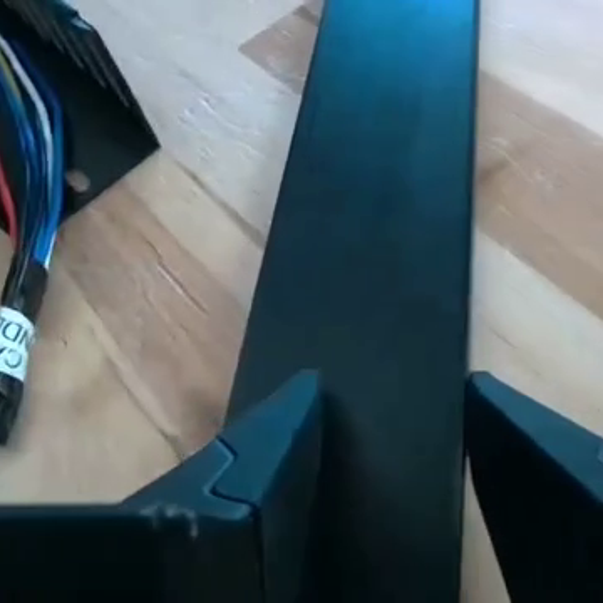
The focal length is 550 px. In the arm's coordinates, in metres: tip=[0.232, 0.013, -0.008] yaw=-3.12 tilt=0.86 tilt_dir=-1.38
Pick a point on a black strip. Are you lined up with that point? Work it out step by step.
Black strip: pixel (357, 317)
Where the gripper would land if it went straight down: (401, 401)
Error right in the picture ~ -0.010 m
Error up in the picture ~ 0.020 m
Picture right, in the arm's axes = (cos(yaw), sin(yaw)) = (cos(-3.12), sin(-3.12)) = (-1.000, -0.022)
Picture up, in the arm's axes = (-sin(yaw), cos(yaw)) = (0.022, -1.000)
Move = error right * picture right + error up * picture up = -0.010 * (-1.000, -0.022) + 0.020 * (0.022, -1.000) = (0.010, -0.020) m
Goal = tip + move = (0.232, 0.013) + (0.010, -0.020) = (0.242, -0.007) m
Distance to move = sqrt(0.010**2 + (-0.020)**2) = 0.022 m
Lined up (within 0.02 m)? 0.022 >= 0.02, so no
